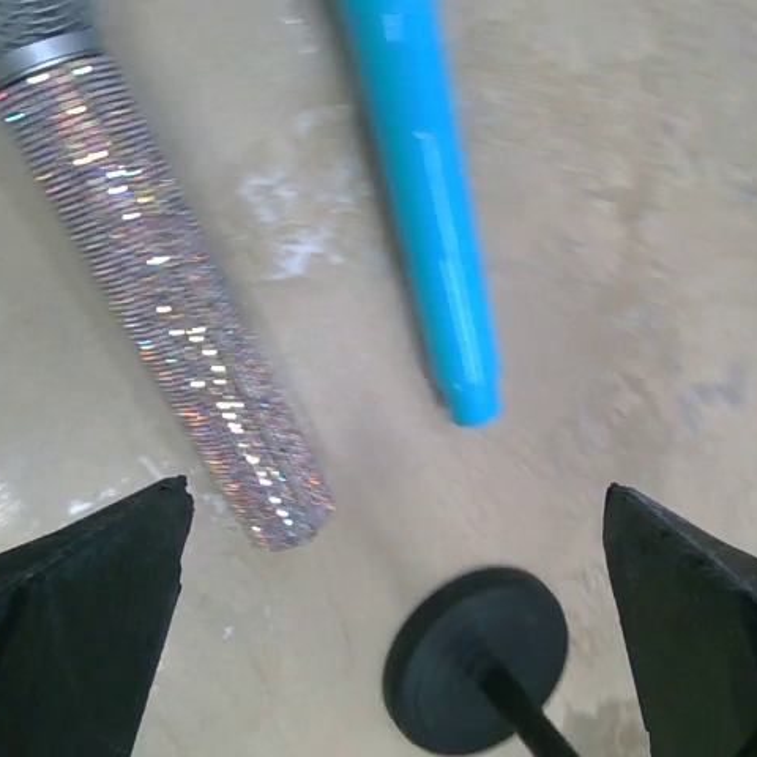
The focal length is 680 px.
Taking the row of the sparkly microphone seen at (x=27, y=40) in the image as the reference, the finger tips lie below it.
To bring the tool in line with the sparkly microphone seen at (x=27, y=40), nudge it left.
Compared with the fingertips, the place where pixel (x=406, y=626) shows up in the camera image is lower.
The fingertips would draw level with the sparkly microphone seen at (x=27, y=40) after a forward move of 11.8 centimetres.
